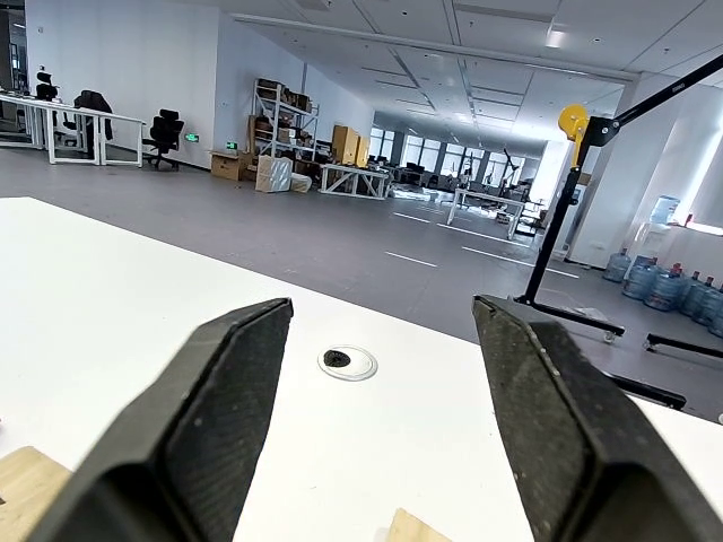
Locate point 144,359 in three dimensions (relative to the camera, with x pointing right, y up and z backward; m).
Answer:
(-0.194, -0.060, -0.287)

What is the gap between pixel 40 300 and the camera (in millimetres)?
336

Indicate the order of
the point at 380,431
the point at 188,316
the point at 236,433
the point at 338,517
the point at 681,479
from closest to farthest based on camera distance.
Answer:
the point at 681,479 → the point at 236,433 → the point at 338,517 → the point at 380,431 → the point at 188,316

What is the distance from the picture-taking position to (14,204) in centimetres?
57.6

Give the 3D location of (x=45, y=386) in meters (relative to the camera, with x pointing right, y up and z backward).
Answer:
(-0.232, -0.070, -0.239)

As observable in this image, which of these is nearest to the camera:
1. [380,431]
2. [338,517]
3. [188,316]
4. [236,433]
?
[236,433]

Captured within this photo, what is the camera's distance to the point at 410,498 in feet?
0.708

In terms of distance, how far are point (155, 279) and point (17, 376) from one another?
20.0 centimetres

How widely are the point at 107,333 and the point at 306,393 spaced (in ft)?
0.625

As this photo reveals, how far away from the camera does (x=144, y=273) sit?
1.426 ft

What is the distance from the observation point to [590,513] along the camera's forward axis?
0.054 metres

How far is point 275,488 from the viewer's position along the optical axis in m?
0.205

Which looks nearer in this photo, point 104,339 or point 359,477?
point 359,477

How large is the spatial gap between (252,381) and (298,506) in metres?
0.161

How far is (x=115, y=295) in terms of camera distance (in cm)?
37.5

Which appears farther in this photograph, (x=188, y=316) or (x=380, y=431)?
(x=188, y=316)

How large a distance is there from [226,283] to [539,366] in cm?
45.2

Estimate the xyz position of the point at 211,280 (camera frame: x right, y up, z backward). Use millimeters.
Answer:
(-218, 9, -456)

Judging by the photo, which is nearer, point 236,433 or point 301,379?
point 236,433

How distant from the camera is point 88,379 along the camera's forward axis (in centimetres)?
25.4

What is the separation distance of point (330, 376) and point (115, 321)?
215 millimetres

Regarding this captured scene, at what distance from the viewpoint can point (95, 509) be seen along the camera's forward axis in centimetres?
4.5

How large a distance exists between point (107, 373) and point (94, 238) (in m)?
0.349
